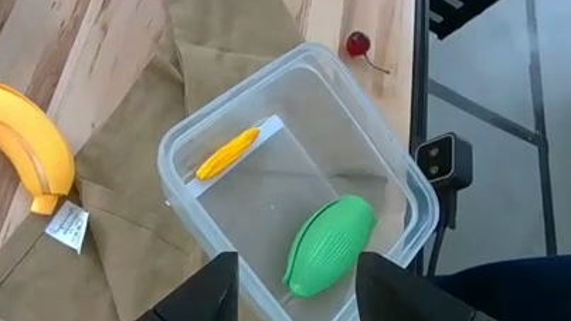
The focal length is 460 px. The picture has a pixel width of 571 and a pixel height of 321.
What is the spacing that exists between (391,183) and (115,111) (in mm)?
222

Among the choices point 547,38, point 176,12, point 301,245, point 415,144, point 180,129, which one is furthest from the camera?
point 547,38

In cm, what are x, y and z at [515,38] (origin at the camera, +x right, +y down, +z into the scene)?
(117.1, -61.8, 244.5)

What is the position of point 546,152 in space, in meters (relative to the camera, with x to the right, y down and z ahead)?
(1.237, -0.037, 2.239)

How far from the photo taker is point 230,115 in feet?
1.01

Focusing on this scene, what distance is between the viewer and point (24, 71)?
309 mm

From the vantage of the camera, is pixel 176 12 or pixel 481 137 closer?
pixel 176 12

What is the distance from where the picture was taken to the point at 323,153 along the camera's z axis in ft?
1.31

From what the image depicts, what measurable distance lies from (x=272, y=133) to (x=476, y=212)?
65.43 inches

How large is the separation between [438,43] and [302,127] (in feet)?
6.16

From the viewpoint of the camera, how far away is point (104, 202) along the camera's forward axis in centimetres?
28.6

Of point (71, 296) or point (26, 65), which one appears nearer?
point (71, 296)

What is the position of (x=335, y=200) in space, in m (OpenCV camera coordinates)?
(0.039, 0.032, 0.363)

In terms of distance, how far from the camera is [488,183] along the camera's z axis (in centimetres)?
194.1

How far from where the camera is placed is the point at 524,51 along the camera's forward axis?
8.042 ft

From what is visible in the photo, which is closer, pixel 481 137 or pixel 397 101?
pixel 397 101

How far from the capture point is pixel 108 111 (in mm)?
329

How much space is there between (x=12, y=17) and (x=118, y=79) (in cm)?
8.1

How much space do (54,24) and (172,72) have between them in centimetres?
8.9

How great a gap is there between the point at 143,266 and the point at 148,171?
0.07 meters

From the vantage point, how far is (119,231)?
0.28 m

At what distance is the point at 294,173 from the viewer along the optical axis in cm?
38.5

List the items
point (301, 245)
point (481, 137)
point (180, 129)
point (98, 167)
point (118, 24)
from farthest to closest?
point (481, 137)
point (118, 24)
point (301, 245)
point (98, 167)
point (180, 129)
